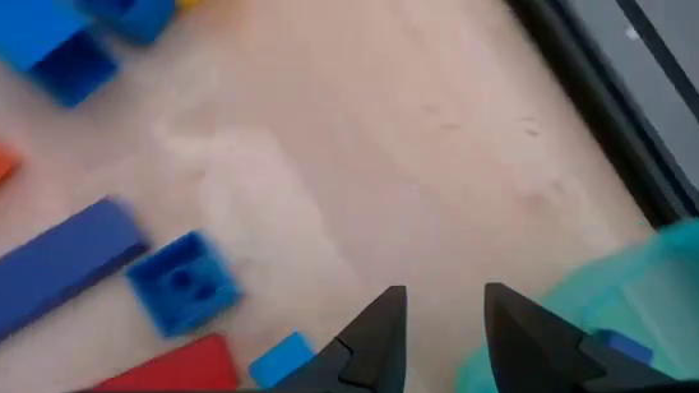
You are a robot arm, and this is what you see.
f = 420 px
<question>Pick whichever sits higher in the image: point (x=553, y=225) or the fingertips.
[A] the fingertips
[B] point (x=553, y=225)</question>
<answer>B</answer>
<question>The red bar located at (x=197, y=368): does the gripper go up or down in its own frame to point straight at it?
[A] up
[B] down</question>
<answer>B</answer>
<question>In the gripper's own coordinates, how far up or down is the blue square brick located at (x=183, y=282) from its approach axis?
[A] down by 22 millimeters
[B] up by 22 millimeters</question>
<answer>A</answer>
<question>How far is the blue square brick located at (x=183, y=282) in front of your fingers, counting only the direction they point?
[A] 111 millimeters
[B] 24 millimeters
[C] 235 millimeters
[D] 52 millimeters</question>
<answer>D</answer>
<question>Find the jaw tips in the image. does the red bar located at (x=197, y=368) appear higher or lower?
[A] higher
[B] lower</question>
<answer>B</answer>
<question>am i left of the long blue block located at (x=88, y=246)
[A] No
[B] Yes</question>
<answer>A</answer>
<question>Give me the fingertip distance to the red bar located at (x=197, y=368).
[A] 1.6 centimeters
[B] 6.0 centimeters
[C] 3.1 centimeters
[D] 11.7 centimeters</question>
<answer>D</answer>
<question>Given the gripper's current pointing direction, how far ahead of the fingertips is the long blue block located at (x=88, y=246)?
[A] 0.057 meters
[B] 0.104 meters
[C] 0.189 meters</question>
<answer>A</answer>
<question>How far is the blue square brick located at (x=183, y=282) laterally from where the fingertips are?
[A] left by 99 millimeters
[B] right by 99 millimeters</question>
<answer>A</answer>
